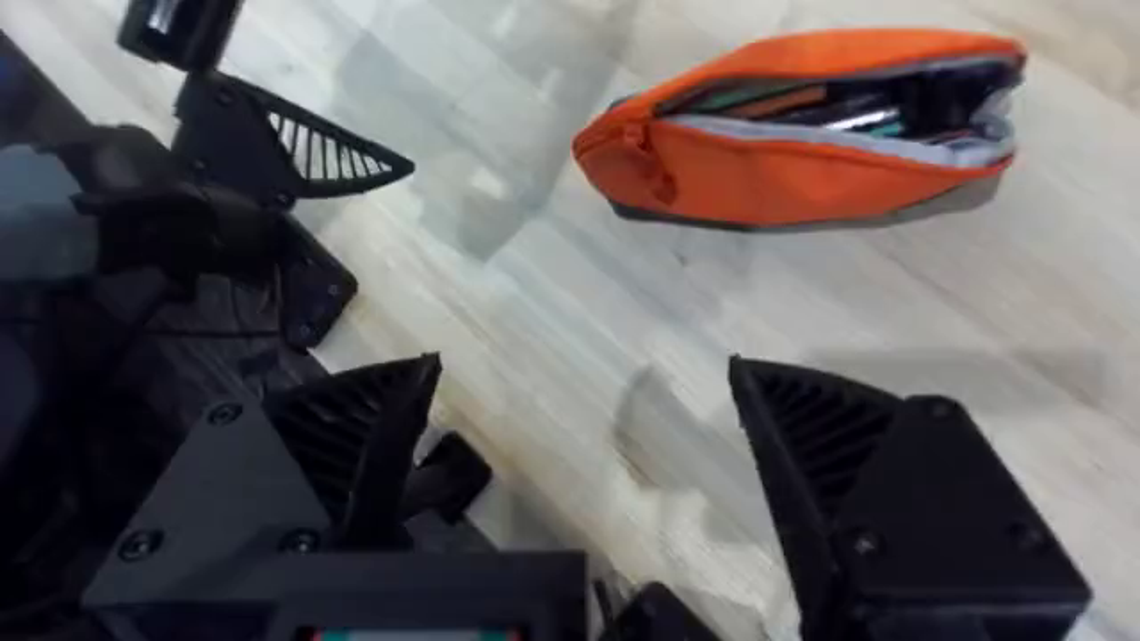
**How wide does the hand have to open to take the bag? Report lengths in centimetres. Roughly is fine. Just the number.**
10

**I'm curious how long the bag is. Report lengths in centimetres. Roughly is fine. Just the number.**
23

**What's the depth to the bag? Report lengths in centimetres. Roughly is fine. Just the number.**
32

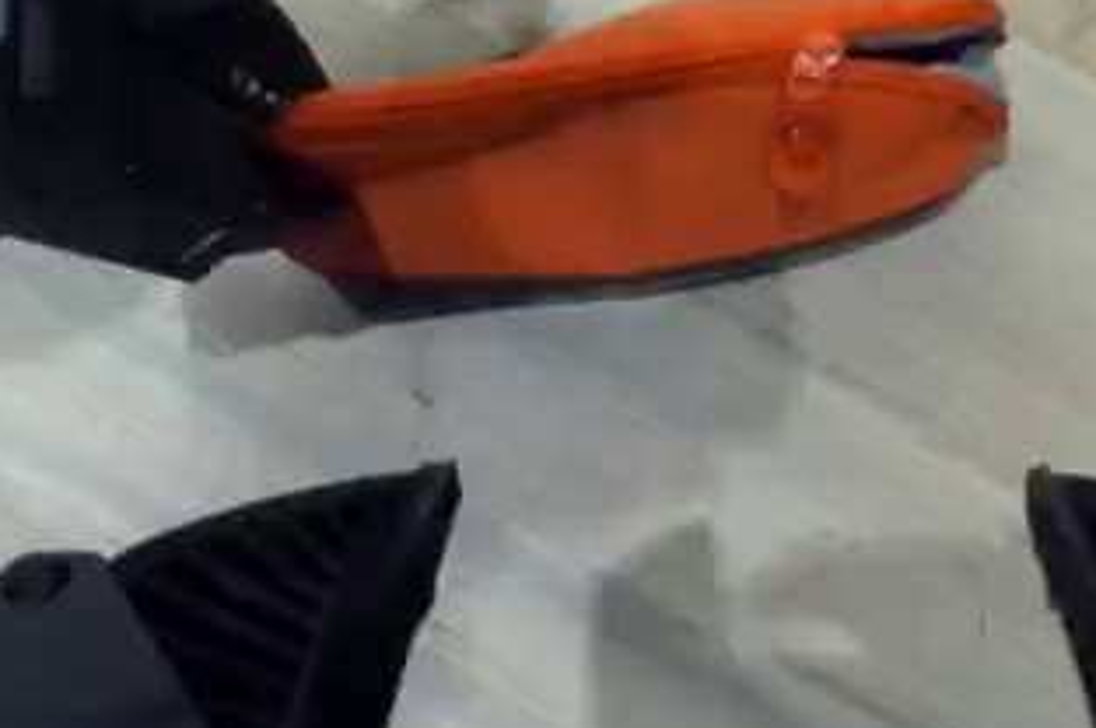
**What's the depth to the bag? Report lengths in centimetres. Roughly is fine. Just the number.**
36

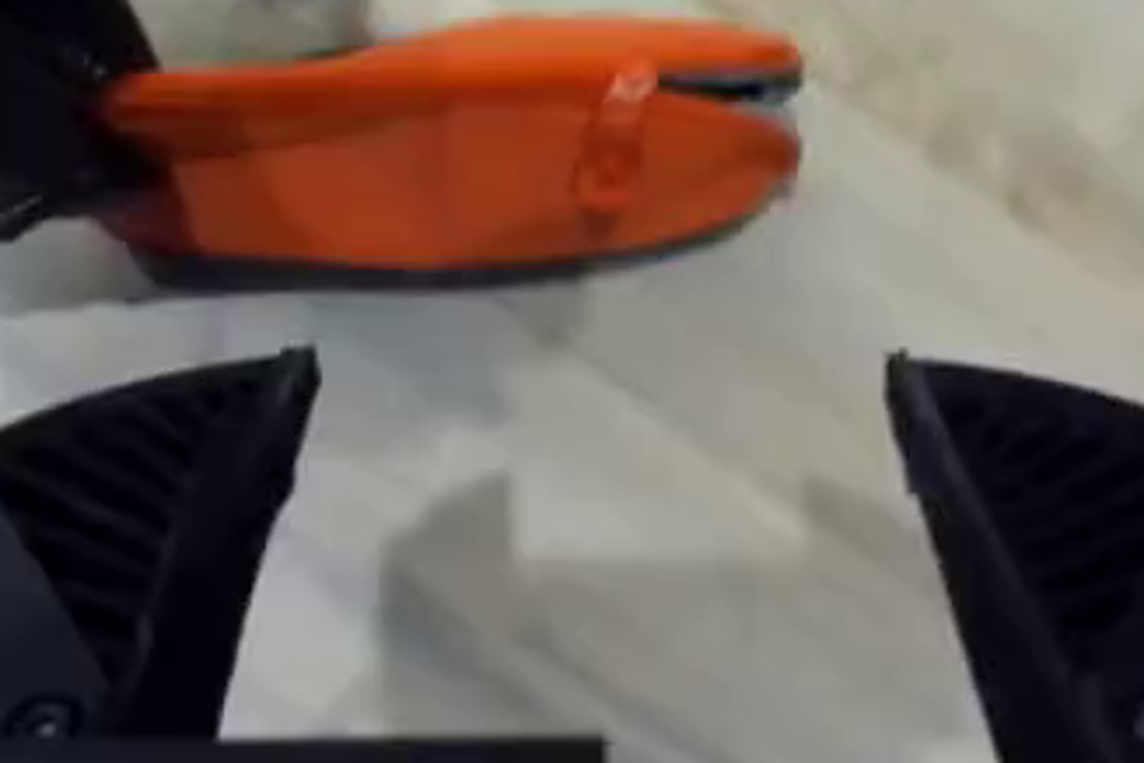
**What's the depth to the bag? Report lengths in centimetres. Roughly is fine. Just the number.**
38

